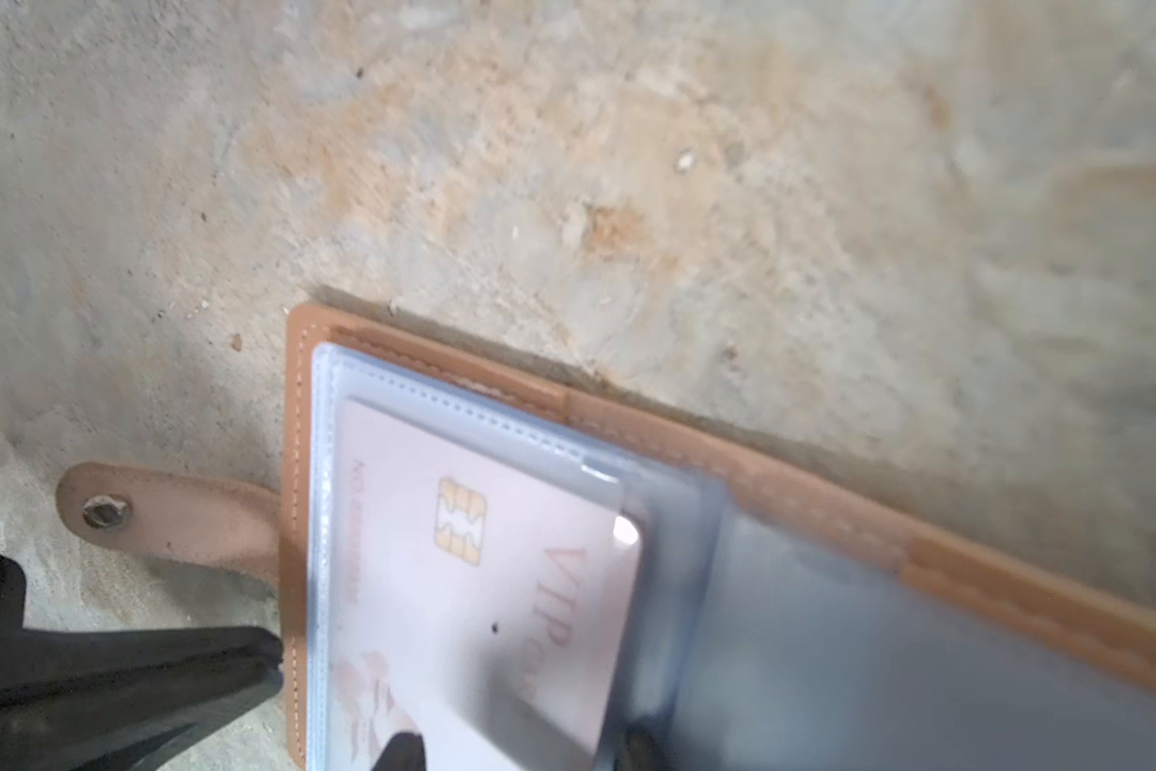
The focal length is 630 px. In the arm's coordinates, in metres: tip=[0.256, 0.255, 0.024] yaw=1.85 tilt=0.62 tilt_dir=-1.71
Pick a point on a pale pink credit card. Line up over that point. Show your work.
Pale pink credit card: at (480, 569)
Where the gripper would land: (540, 732)
Error right in the picture ≈ -0.012 m
Error up in the picture ≈ 0.022 m
Picture right, in the arm's axes = (cos(yaw), sin(yaw)) = (cos(1.85), sin(1.85)) = (-0.276, 0.961)
Picture up, in the arm's axes = (-sin(yaw), cos(yaw)) = (-0.961, -0.276)
Move = error right · picture right + error up · picture up = -0.012 · (-0.276, 0.961) + 0.022 · (-0.961, -0.276) = (-0.018, -0.018) m
Goal = tip + move = (0.256, 0.255) + (-0.018, -0.018) = (0.238, 0.237) m
Distance to move = √((-0.018)² + (-0.018)²) = 0.025 m
Lined up already (within 0.02 m)? 0.025 ≥ 0.02, so no
